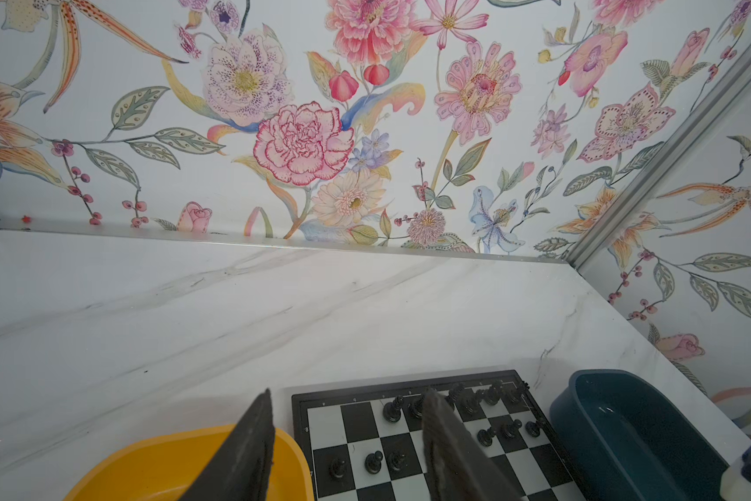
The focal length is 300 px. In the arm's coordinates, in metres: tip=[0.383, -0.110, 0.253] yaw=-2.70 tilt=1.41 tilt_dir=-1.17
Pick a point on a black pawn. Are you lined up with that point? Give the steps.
Black pawn: at (375, 458)
Where the gripper would land, going straight down: below the picture
Gap right in the picture ≈ 0.083 m
Gap up in the picture ≈ 0.067 m
Picture right, in the arm's axes = (cos(yaw), sin(yaw)) = (cos(-2.70), sin(-2.70)) = (-0.904, -0.427)
Picture up, in the arm's axes = (-sin(yaw), cos(yaw)) = (0.427, -0.904)
Move = gap right · picture right + gap up · picture up = 0.083 · (-0.904, -0.427) + 0.067 · (0.427, -0.904) = (-0.046, -0.096) m
Goal = tip + move = (0.383, -0.110) + (-0.046, -0.096) = (0.337, -0.206) m
Distance to move = √((-0.046)² + (-0.096)²) = 0.106 m
Lined up (within 0.02 m)? 0.106 ≥ 0.02, so no
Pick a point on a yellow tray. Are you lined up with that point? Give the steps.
Yellow tray: at (141, 480)
Where the gripper would land, going straight down: below the picture
Gap right in the picture ≈ -0.109 m
Gap up in the picture ≈ 0.039 m
Picture right, in the arm's axes = (cos(yaw), sin(yaw)) = (cos(-2.70), sin(-2.70)) = (-0.904, -0.427)
Picture up, in the arm's axes = (-sin(yaw), cos(yaw)) = (0.427, -0.904)
Move = gap right · picture right + gap up · picture up = -0.109 · (-0.904, -0.427) + 0.039 · (0.427, -0.904) = (0.115, 0.011) m
Goal = tip + move = (0.383, -0.110) + (0.115, 0.011) = (0.498, -0.099) m
Distance to move = √(0.115² + 0.011²) = 0.116 m
Lined up (within 0.02 m)? 0.116 ≥ 0.02, so no
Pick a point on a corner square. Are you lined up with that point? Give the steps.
Corner square: at (357, 414)
Where the gripper would land, going straight down: below the picture
Gap right in the picture ≈ 0.071 m
Gap up in the picture ≈ 0.109 m
Picture right, in the arm's axes = (cos(yaw), sin(yaw)) = (cos(-2.70), sin(-2.70)) = (-0.904, -0.427)
Picture up, in the arm's axes = (-sin(yaw), cos(yaw)) = (0.427, -0.904)
Move = gap right · picture right + gap up · picture up = 0.071 · (-0.904, -0.427) + 0.109 · (0.427, -0.904) = (-0.018, -0.129) m
Goal = tip + move = (0.383, -0.110) + (-0.018, -0.129) = (0.365, -0.239) m
Distance to move = √((-0.018)² + (-0.129)²) = 0.130 m
Lined up (within 0.02 m)? 0.130 ≥ 0.02, so no
